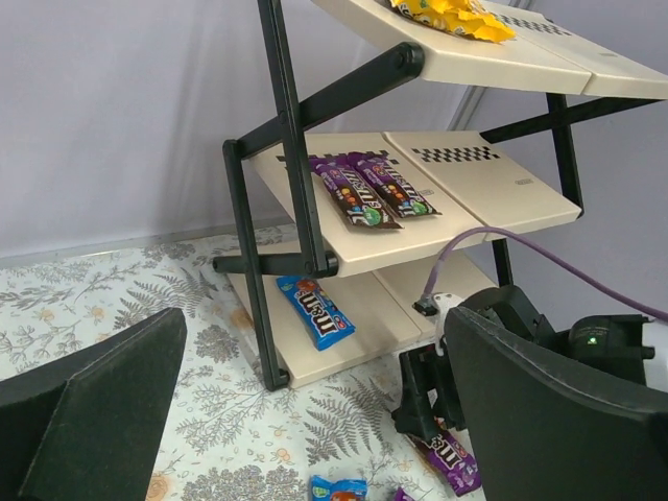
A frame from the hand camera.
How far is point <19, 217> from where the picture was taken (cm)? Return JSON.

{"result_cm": 57.9}

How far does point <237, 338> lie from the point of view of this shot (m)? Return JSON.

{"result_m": 0.615}

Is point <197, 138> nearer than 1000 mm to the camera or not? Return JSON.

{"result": true}

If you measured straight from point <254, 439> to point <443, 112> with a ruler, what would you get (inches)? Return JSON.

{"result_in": 28.5}

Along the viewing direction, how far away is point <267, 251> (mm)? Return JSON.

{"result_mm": 733}

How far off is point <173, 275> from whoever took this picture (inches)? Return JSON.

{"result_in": 26.2}

